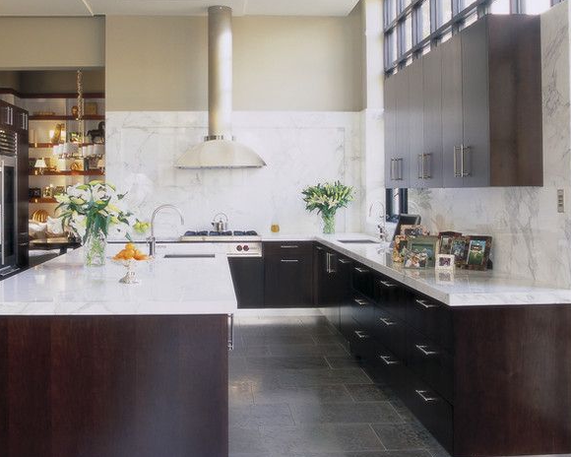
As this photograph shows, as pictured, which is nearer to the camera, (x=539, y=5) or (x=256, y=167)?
(x=539, y=5)

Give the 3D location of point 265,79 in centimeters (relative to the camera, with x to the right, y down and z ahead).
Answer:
(-23, -170, 712)

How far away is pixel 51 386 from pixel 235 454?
3.42ft

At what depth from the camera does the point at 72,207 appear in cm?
369

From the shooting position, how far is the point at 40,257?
8496mm

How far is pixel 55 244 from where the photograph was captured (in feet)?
28.5

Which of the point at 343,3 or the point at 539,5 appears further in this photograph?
the point at 343,3

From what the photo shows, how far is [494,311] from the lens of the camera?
10.1 ft

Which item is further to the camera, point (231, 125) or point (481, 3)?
point (231, 125)

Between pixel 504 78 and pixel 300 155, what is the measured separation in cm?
398

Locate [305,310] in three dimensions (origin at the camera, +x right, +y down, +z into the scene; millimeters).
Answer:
(208, 868, 6898)

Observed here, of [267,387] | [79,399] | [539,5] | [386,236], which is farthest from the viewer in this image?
[386,236]

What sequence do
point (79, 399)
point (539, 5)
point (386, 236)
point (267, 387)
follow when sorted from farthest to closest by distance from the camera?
1. point (386, 236)
2. point (267, 387)
3. point (539, 5)
4. point (79, 399)

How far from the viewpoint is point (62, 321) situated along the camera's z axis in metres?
2.86

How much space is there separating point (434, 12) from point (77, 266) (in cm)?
356

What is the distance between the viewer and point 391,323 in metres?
4.11

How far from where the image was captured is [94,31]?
7037 millimetres

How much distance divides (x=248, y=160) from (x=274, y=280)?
4.22ft

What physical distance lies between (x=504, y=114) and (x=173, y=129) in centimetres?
444

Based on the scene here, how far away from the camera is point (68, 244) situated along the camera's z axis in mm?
8660

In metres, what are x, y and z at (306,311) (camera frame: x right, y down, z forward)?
(0.22, 0.88, 6.91)

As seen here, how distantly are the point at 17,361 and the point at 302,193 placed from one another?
182 inches

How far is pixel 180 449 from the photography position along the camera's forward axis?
9.67ft
